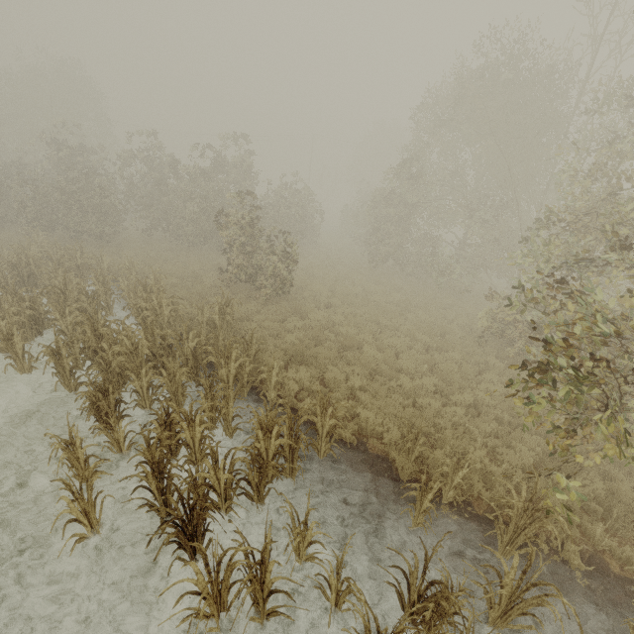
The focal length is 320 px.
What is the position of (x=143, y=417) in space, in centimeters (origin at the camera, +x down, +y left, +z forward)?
(238, 412, 751)

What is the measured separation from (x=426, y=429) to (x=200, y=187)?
19.0 meters

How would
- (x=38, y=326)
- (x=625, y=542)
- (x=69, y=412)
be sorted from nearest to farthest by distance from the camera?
(x=625, y=542)
(x=69, y=412)
(x=38, y=326)

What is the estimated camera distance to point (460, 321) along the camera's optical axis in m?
13.7

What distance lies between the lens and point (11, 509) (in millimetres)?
5480

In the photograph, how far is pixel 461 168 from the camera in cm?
1766

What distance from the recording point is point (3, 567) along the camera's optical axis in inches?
186

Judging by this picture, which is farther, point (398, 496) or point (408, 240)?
point (408, 240)

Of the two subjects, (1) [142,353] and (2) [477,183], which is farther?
(2) [477,183]

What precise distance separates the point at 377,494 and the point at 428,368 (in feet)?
16.7

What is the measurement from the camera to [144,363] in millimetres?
7676

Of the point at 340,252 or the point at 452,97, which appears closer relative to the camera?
the point at 452,97

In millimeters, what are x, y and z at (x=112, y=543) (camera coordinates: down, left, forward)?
(3637, 3287, 5094)

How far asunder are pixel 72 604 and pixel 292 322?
337 inches

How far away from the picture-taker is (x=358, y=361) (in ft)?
31.6

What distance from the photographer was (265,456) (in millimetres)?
5785

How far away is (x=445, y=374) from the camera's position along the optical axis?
9688 millimetres

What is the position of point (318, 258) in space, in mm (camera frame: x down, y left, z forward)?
(-4198, -106, 22578)

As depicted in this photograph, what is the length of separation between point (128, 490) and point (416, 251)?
18.4 m

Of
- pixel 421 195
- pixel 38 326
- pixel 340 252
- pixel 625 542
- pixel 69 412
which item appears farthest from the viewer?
pixel 340 252

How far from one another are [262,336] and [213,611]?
279 inches

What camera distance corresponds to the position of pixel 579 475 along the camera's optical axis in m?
6.72

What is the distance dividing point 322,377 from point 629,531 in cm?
699
